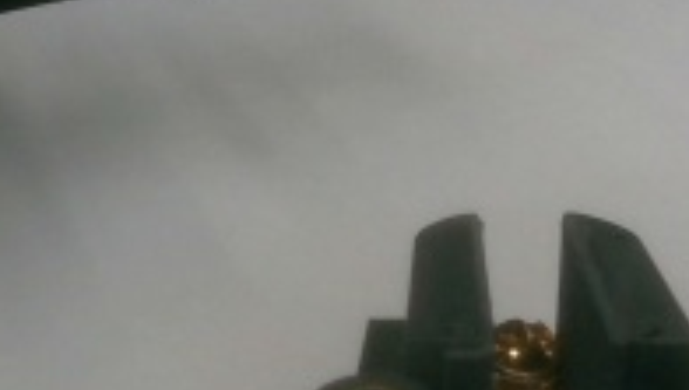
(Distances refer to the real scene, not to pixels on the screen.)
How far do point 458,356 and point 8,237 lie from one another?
0.290 m

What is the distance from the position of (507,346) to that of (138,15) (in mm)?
414

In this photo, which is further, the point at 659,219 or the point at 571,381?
the point at 659,219

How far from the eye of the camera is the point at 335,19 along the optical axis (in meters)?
0.446

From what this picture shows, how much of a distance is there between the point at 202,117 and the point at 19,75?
0.114m

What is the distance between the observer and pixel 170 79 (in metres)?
0.411

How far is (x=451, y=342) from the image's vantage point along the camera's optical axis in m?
0.073

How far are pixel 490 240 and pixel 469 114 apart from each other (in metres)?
0.088

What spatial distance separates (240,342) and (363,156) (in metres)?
0.110

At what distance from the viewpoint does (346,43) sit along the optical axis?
42.4 centimetres

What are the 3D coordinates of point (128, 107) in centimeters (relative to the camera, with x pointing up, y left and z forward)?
(4.2, 10.3, 39.3)

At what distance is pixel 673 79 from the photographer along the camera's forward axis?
0.366m

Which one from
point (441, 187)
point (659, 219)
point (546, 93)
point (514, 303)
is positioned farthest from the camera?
point (546, 93)

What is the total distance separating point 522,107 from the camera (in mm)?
360

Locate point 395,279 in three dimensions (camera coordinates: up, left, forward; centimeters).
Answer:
(-3.1, -2.0, 28.1)

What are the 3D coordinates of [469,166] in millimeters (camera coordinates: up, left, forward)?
(12, -55, 329)

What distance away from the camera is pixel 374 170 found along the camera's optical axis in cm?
33.3

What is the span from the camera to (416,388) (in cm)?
7.1

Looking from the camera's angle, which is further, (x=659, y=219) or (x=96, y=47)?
(x=96, y=47)

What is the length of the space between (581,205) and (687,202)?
43 millimetres

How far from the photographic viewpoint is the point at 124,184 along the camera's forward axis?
1.129ft

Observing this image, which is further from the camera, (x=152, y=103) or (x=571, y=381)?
(x=152, y=103)

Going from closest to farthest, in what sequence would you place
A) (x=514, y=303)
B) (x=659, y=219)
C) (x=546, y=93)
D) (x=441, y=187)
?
(x=514, y=303)
(x=659, y=219)
(x=441, y=187)
(x=546, y=93)
